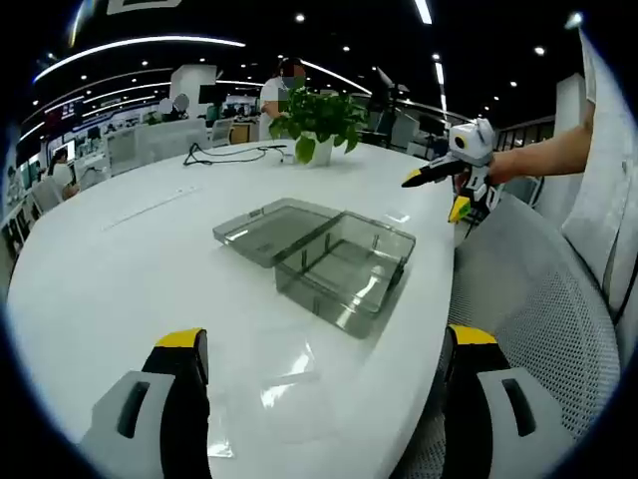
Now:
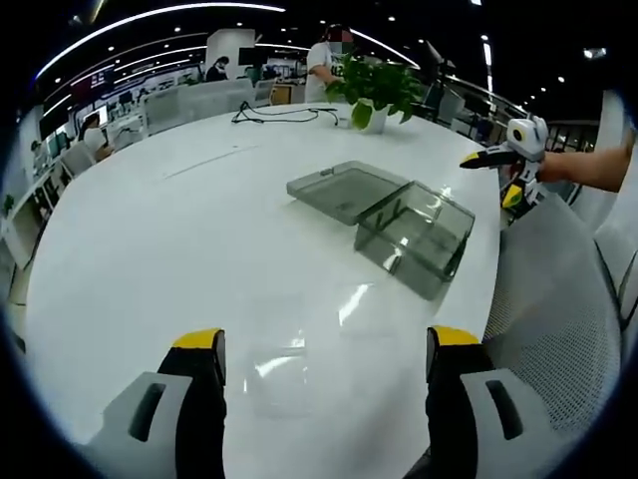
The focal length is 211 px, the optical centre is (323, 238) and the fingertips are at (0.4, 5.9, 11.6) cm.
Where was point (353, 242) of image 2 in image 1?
[275, 285]
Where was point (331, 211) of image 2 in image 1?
[253, 254]
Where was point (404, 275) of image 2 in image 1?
[328, 316]
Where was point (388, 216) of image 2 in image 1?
[317, 252]
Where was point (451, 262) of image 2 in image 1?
[385, 295]
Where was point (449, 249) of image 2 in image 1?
[384, 280]
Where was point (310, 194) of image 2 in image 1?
[236, 237]
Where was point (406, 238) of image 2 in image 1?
[335, 273]
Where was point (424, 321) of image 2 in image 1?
[355, 364]
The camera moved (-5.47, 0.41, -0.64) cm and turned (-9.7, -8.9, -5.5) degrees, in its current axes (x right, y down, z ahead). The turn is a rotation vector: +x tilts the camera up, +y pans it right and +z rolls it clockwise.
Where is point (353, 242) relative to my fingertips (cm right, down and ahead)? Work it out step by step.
Match in image 1: (275, 285)
Lens distortion: small
With the camera's turn undone = (275, 285) rotated by (9.7, 8.9, 5.5) degrees = (307, 245)
Parallax in x = 307 − 353 = -46 px
Pixels from centre = 307 − 323 = -16 px
Depth = (focal length × move right − pixels from centre × move ahead) / parallax = (211 × (-5.47) − (-16) × (-0.64)) / (-46) = (-1154.17 − 10.24) / (-46) = -1164.41 / (-46) = 25.3 cm
Right of the camera = (x − centre x) × depth / focal length = (353 − 323) × 25.3 / 211 = 3.6 cm
Down from the camera = (y − centre y) × depth / focal length = (242 − 238) × 25.3 / 211 = 0.5 cm
Offset = (right, down, depth) − fingertips = (3.6, 0.5, 25.3) − (0.4, 5.9, 11.6) = (3.2, -5.4, 13.7) cm
Would closing now pinch that exact spot? no
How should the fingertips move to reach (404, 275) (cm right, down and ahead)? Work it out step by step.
Match in image 1: (328, 316)
Lens distortion: too large to triangulate
Estimated depth ≈ 21.0 cm
Right of the camera ≈ 8.6 cm
Down from the camera ≈ 4.0 cm
Offset = (right, down, depth) − fingertips = (8.6, 4.0, 21.0) − (0.4, 5.9, 11.6) = (8.2, -1.9, 9.4) cm
Would closing now pinch that exact spot? no
